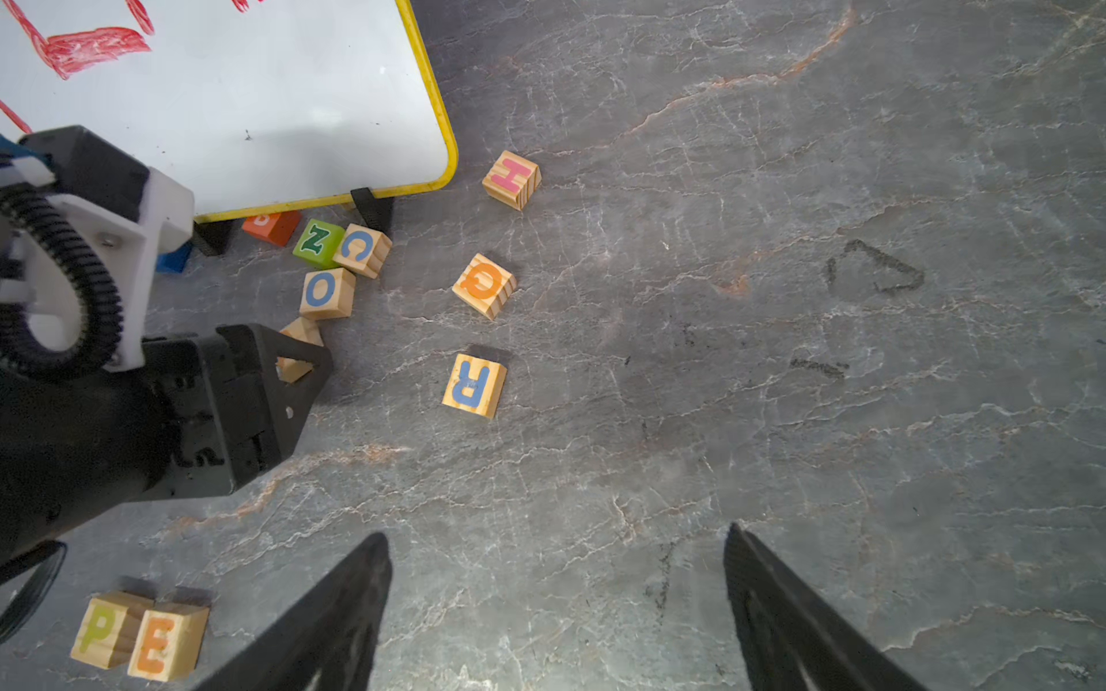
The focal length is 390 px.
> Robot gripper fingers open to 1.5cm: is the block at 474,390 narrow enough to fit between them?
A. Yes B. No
B
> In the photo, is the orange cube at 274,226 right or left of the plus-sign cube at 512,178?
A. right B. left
B
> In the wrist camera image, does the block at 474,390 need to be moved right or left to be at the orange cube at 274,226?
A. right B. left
B
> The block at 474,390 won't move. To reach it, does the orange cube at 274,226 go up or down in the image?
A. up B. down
B
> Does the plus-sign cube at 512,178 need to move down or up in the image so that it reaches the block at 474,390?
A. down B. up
A
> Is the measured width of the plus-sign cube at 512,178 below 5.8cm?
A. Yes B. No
A
